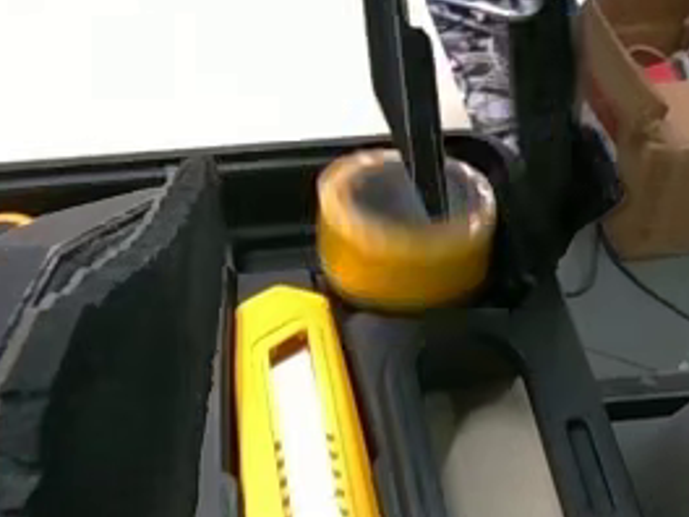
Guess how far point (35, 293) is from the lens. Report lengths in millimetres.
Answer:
approx. 71 mm
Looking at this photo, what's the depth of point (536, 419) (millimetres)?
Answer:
approx. 263 mm
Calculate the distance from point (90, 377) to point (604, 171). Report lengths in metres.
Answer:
approx. 0.255 m
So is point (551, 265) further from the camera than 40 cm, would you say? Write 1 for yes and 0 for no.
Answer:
0
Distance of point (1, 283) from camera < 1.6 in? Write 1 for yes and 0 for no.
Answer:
0
